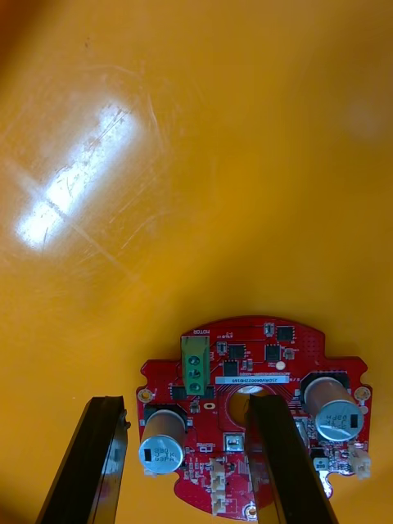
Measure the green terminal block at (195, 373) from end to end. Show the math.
Actual size ≈ 2.0 cm
Edges: (195, 336), (195, 395)
Size in pixels = 395 − 336 = 59 px
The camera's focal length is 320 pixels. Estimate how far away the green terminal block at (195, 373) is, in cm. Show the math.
Distance = focal length × actual size ÷ size in pixels = 320 × 2.0 ÷ 59 = 10.8 cm
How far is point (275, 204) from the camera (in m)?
0.107
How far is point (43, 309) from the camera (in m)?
0.125
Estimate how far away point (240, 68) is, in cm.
9.5
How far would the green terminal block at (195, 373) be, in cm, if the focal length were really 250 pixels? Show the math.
Distance = focal length × actual size ÷ size in pixels = 250 × 2.0 ÷ 59 = 8.5 cm
